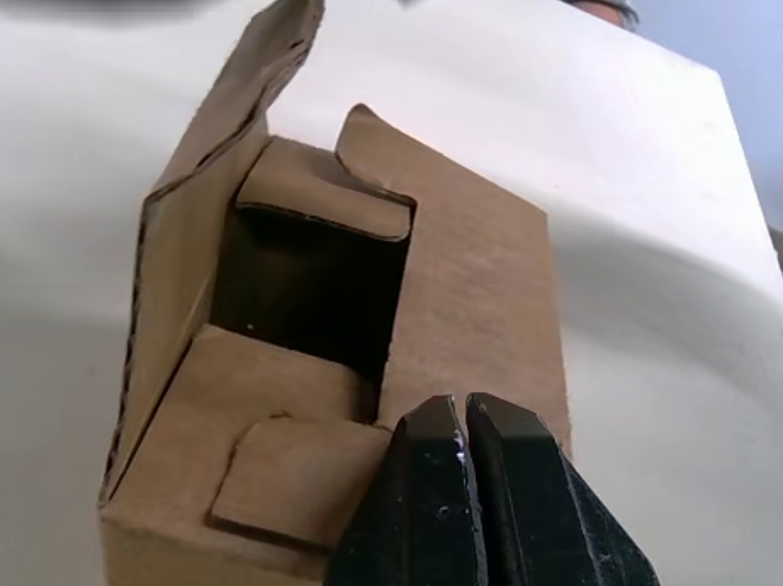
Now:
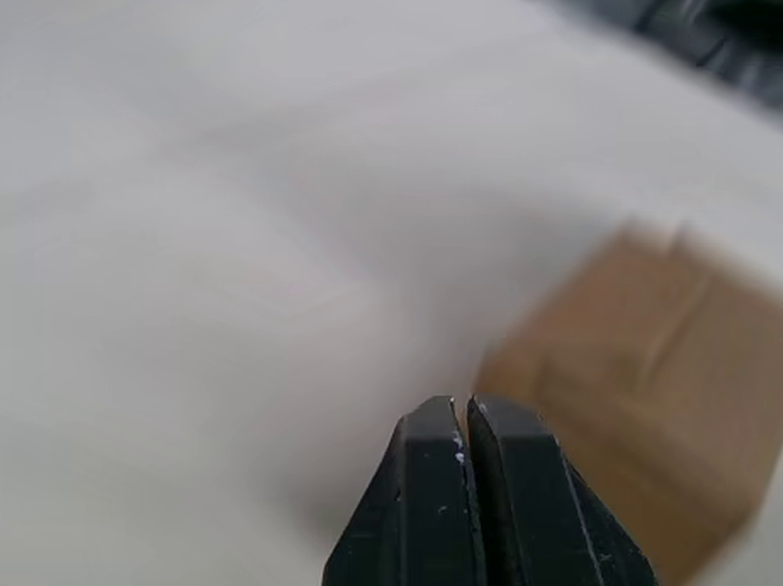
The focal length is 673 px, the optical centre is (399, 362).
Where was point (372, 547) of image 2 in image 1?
on the gripper
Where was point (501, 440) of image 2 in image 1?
on the gripper
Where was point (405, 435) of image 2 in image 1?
on the gripper
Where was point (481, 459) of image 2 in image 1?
on the gripper
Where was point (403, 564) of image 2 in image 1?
on the gripper
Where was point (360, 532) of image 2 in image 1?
on the gripper
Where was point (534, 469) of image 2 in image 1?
on the gripper
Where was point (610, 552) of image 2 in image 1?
on the gripper
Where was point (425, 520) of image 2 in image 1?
on the gripper
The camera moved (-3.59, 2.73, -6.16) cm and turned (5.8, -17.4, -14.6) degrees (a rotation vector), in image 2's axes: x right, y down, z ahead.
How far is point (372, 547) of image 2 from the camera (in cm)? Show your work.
Same point in image 1: it moves with the camera, so can't triangulate
Depth by eye ≈ 6.7 cm
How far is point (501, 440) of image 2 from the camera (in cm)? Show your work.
Same point in image 1: it moves with the camera, so can't triangulate
Depth by eye ≈ 7.4 cm
